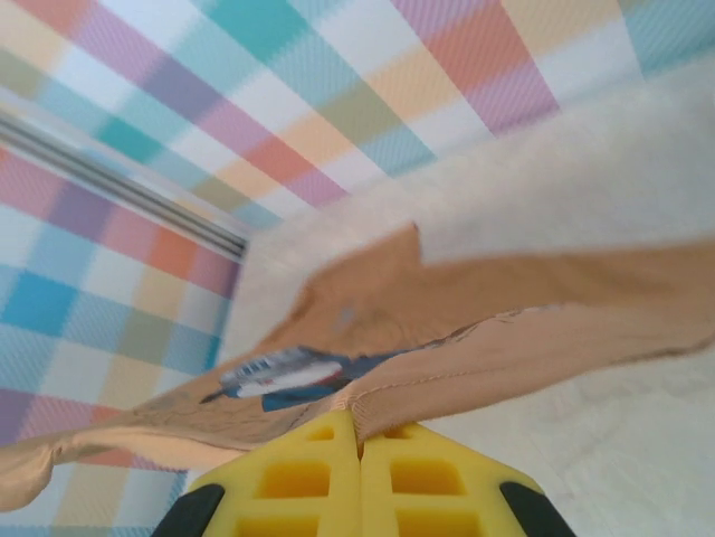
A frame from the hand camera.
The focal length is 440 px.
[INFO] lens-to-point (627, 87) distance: 479 millimetres.
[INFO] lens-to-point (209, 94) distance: 598 millimetres.
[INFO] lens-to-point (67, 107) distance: 656 millimetres.
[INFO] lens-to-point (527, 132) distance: 547 millimetres.
